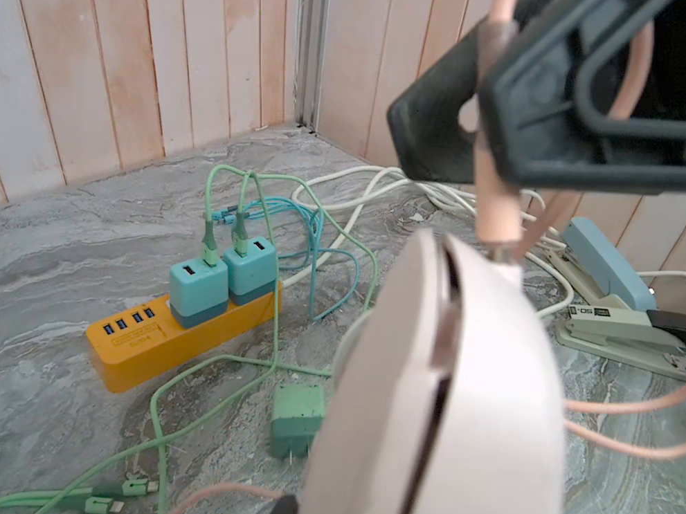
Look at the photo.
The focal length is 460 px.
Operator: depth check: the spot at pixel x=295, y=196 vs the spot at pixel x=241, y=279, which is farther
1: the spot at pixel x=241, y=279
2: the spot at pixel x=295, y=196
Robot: 2
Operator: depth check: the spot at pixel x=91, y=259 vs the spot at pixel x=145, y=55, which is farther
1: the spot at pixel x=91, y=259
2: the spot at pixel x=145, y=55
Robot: 2
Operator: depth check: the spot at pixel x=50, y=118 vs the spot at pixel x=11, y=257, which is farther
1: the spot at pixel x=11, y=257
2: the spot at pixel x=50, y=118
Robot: 2
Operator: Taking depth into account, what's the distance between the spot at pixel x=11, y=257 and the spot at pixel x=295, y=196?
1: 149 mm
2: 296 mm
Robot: 2
